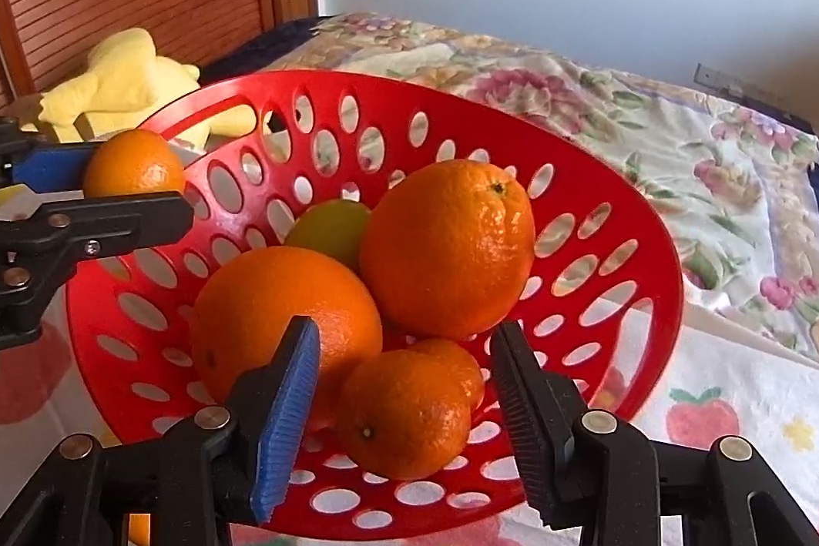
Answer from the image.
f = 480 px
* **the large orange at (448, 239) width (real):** 7.4 cm
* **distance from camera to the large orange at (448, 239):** 18.2 cm
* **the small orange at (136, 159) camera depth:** 14.2 cm
